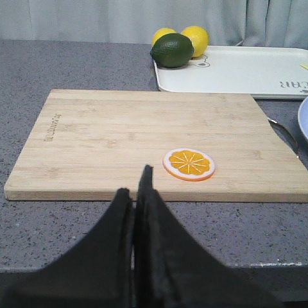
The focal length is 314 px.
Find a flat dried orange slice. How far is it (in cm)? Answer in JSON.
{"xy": [189, 164], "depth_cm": 35.2}
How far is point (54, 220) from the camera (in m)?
0.303
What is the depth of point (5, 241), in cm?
28.1
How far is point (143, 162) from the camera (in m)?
0.360
